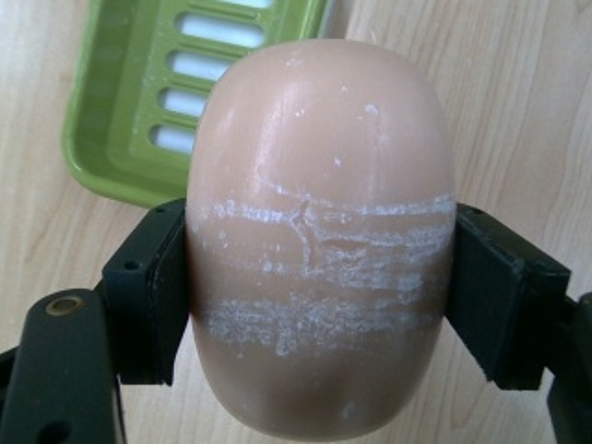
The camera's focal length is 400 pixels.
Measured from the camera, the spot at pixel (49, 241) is 20 cm away.
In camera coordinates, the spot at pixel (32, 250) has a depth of 20 cm.
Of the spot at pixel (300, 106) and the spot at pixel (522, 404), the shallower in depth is the spot at pixel (300, 106).
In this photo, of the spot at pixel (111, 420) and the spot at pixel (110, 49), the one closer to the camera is the spot at pixel (111, 420).
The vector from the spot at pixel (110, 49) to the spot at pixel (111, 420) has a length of 16 cm.
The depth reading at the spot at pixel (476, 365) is 18 cm.
